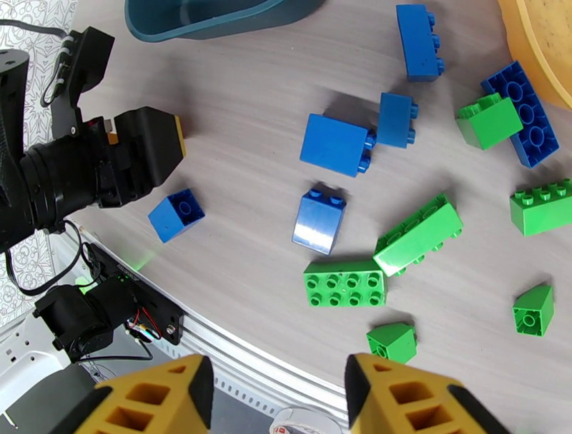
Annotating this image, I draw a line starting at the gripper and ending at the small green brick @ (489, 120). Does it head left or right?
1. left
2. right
2. right
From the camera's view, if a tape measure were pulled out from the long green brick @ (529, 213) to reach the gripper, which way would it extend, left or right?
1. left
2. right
1. left
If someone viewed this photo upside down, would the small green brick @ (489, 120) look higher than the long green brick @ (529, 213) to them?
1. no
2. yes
1. no
